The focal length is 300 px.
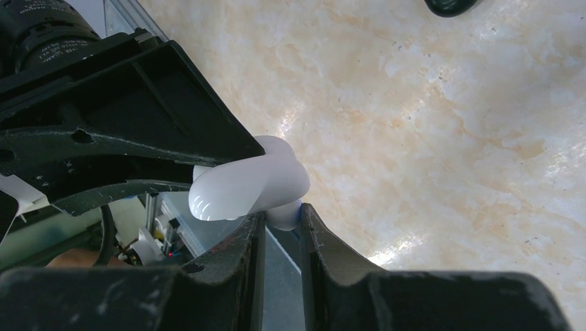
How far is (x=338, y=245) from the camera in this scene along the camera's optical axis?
0.091m

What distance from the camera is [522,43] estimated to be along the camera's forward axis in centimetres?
21.6

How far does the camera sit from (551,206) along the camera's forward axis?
9.62 inches

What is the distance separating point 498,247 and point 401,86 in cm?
18.3

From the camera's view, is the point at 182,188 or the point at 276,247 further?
the point at 276,247

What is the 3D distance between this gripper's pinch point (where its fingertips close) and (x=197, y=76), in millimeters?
80

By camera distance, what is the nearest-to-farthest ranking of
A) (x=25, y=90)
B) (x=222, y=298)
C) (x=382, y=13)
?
(x=222, y=298)
(x=25, y=90)
(x=382, y=13)

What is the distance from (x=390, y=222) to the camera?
1.191 ft

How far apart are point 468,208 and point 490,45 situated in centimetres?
15.0

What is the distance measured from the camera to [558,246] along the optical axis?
25.2 centimetres

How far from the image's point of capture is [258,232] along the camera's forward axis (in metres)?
0.103

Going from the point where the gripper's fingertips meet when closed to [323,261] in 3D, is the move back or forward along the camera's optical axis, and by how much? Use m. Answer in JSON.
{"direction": "back", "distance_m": 0.072}

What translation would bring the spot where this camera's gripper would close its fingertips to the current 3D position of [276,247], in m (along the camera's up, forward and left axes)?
(-0.129, 0.413, 0.027)

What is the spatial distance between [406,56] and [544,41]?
100 mm

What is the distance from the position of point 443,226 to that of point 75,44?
34.9 cm

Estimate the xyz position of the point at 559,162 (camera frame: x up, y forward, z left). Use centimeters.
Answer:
(0.4, 22.9, -20.7)

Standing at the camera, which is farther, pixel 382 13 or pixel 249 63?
pixel 249 63

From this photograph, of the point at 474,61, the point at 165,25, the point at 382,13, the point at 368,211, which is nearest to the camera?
the point at 474,61

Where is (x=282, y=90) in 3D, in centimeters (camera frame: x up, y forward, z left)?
(10.3, 40.1, 1.5)

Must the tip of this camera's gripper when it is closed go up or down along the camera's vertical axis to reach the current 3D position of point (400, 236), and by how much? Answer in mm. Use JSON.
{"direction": "down", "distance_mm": 64}

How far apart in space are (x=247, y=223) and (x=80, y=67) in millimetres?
120

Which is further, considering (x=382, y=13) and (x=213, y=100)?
(x=382, y=13)

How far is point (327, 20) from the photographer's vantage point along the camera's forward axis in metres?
0.315

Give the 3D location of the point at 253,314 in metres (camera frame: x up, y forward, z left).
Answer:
(-0.044, 0.089, 0.012)

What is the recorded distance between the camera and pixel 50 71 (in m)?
0.142

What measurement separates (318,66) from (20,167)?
0.286 m

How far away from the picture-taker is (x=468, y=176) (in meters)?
0.279
